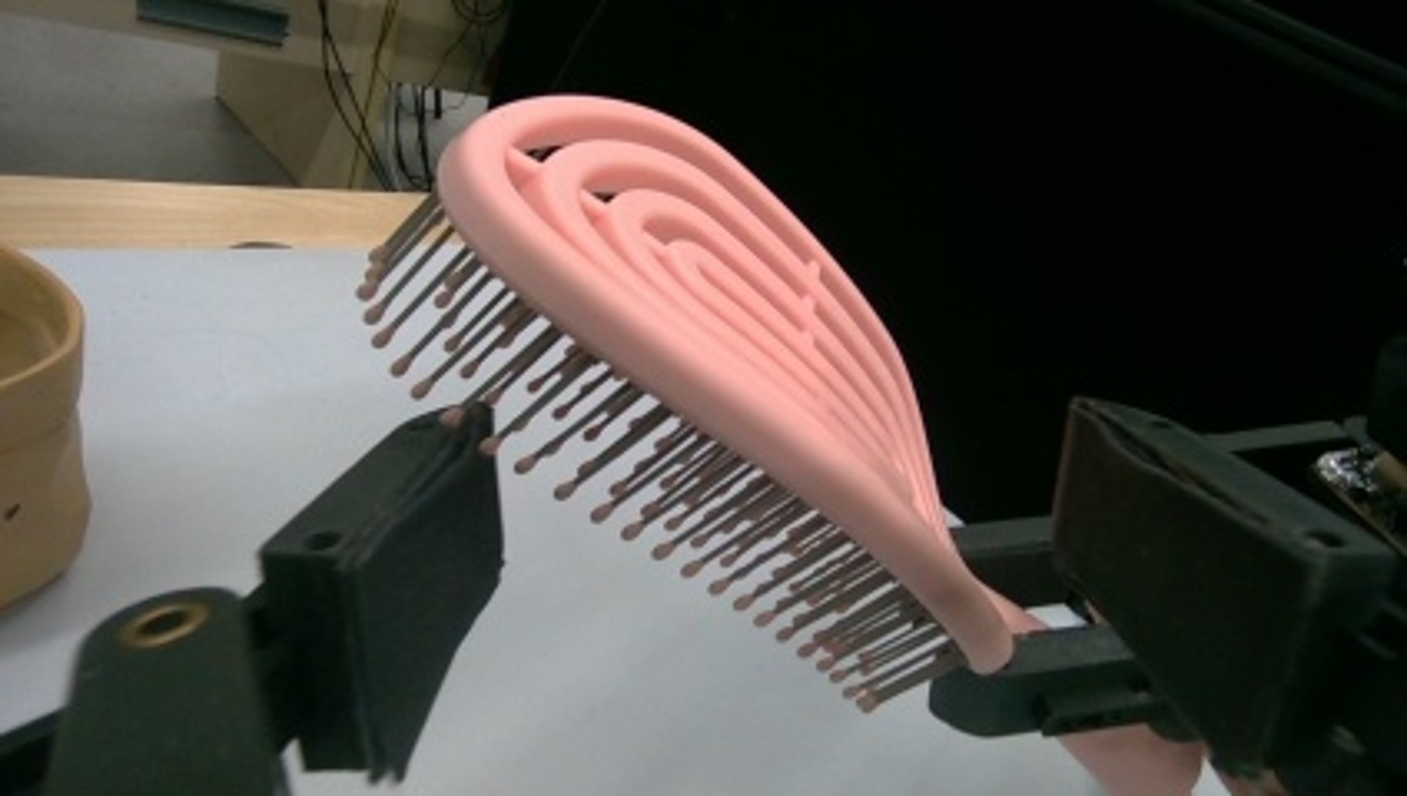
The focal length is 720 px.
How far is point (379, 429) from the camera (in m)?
0.292
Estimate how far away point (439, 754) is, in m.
0.204
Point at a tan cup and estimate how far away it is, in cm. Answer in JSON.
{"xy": [44, 502], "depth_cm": 17.3}
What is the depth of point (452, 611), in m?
0.081
